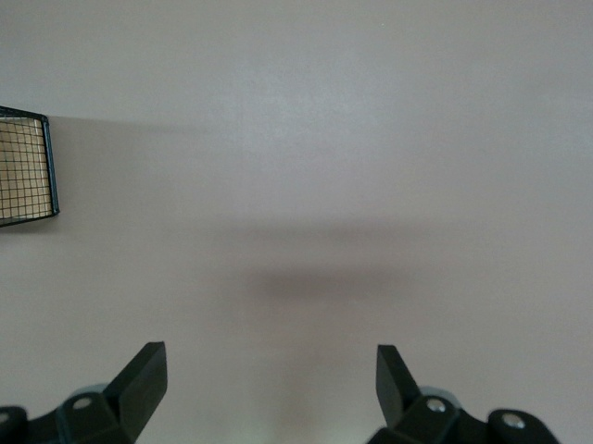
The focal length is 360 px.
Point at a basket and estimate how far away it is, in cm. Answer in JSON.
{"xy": [23, 166], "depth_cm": 52.9}
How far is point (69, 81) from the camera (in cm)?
55.0
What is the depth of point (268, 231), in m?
0.579
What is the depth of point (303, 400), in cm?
62.4
